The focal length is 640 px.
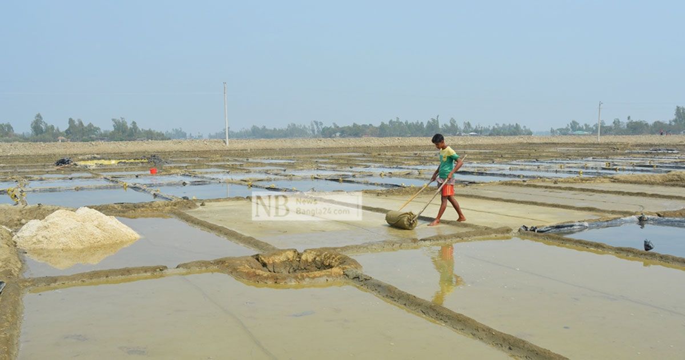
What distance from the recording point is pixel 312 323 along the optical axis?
3971 mm

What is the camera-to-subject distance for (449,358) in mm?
3352

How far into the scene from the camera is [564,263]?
18.3ft

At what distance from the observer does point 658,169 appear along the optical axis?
17562 millimetres

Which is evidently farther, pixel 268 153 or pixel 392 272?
pixel 268 153

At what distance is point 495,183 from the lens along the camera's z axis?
1323 cm

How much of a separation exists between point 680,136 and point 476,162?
147 feet

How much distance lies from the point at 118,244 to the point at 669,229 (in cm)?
621

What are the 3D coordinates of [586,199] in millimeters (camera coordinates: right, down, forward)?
(3935, 308, 10328)

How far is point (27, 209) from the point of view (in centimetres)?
844

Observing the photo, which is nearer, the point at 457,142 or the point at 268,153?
the point at 268,153

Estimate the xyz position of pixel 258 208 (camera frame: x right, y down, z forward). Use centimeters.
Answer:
(-122, 41, 928)

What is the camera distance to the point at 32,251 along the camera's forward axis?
635 centimetres

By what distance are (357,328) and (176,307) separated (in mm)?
1293

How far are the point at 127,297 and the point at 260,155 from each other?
25.0 metres

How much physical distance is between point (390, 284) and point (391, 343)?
1222mm

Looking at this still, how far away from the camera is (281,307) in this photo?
4.32m

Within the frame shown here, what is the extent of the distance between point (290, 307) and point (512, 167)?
1588cm

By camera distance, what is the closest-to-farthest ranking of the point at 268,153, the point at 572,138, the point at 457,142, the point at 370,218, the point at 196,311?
the point at 196,311
the point at 370,218
the point at 268,153
the point at 457,142
the point at 572,138

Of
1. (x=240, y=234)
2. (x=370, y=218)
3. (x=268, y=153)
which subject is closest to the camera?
(x=240, y=234)

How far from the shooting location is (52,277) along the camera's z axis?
5078mm

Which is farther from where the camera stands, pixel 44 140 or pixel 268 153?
pixel 44 140

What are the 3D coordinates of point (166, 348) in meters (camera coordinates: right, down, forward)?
(-0.96, 0.92, 3.51)
